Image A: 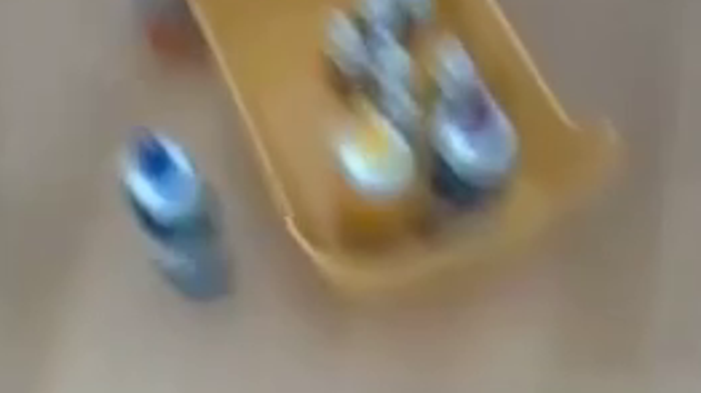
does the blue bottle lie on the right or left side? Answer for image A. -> Left.
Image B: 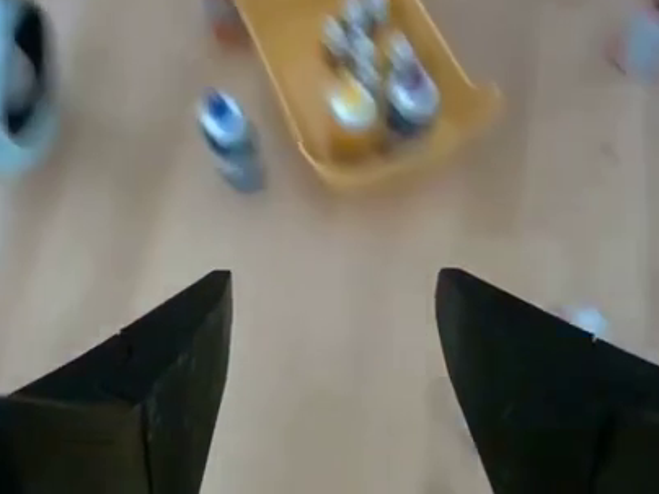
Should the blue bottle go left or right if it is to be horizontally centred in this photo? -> Right.
